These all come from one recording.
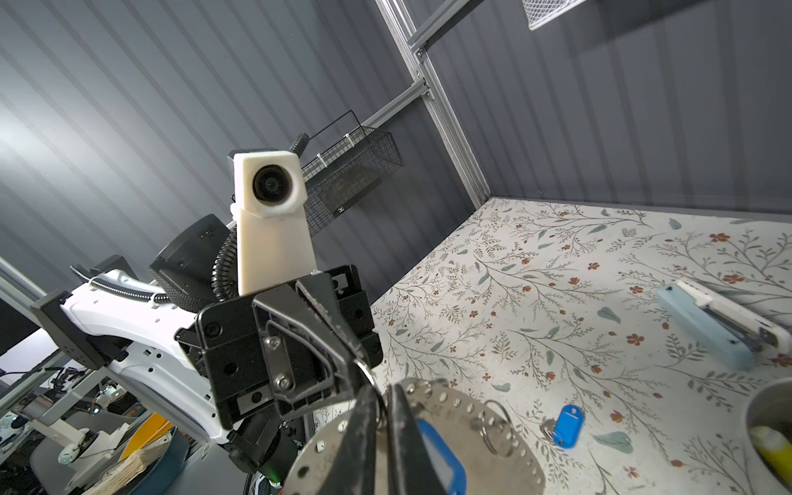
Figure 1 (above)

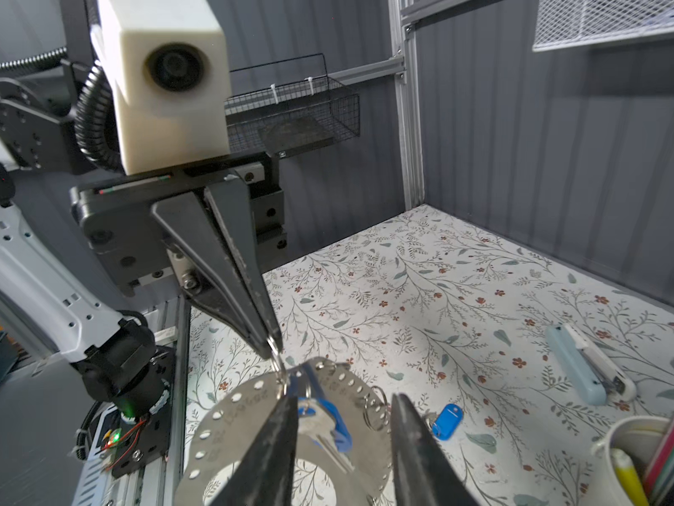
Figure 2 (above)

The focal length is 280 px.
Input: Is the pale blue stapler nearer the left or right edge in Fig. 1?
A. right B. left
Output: A
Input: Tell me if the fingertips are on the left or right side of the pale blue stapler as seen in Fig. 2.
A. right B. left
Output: B
